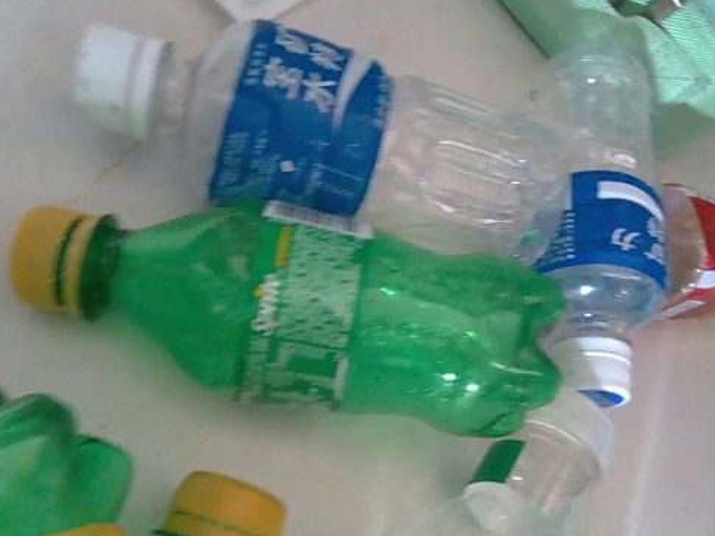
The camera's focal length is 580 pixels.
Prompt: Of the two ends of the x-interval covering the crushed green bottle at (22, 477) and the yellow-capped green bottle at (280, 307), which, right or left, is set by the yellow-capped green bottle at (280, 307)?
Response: right

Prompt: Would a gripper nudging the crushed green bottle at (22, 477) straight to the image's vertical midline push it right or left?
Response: right

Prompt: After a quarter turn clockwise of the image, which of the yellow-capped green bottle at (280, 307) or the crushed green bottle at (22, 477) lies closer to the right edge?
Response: the yellow-capped green bottle

